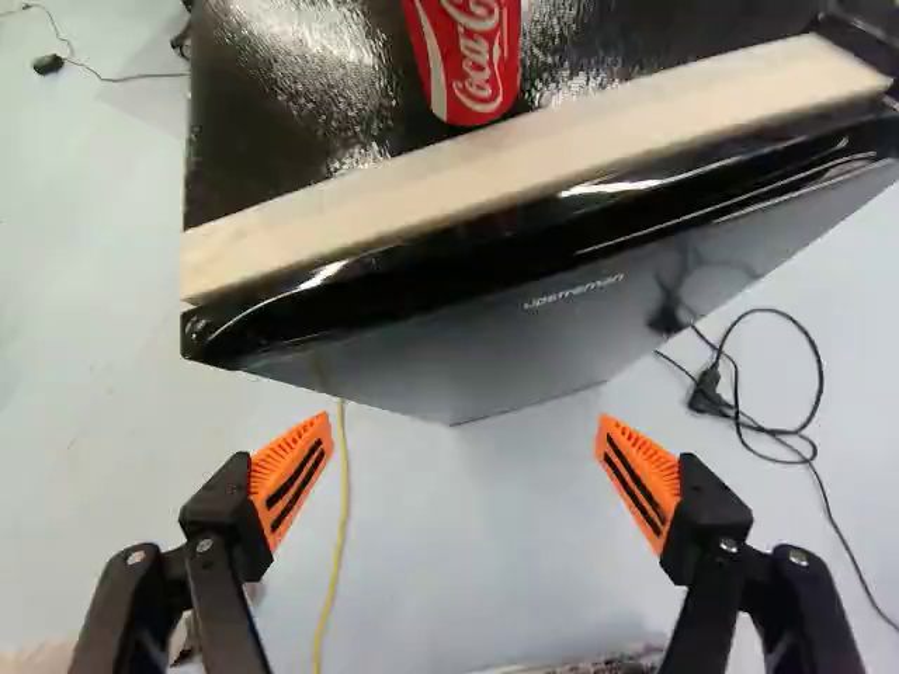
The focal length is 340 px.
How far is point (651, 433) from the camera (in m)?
0.885
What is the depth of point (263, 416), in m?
1.019
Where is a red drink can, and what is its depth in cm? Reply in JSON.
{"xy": [474, 54], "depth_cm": 16.3}
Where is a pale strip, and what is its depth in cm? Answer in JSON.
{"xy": [535, 162], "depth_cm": 18.7}
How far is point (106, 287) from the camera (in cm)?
124.3
